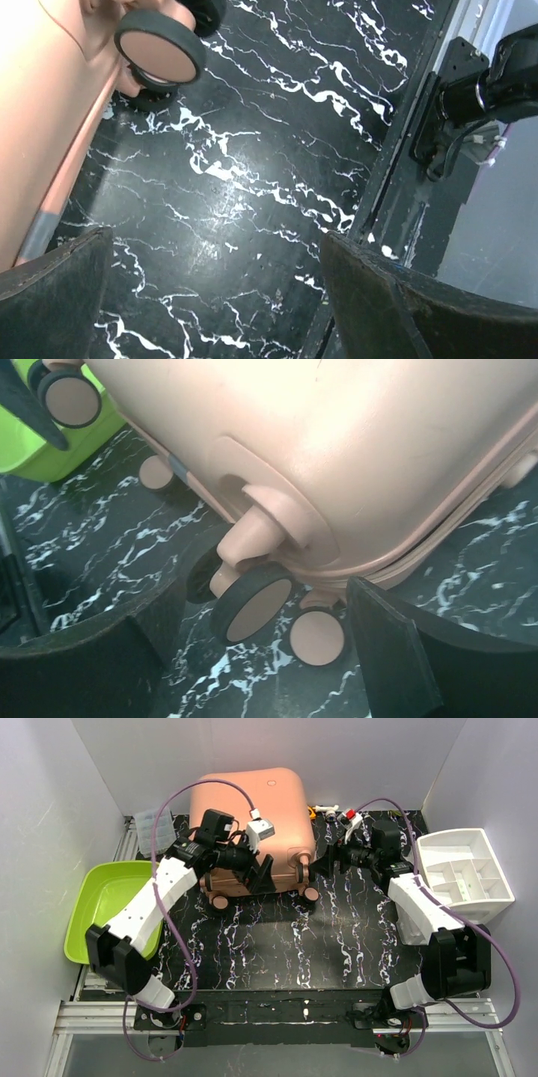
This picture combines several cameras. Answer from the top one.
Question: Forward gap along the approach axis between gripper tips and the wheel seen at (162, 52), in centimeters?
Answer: 10.9 centimeters.

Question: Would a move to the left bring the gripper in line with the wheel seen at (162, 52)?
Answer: Yes.

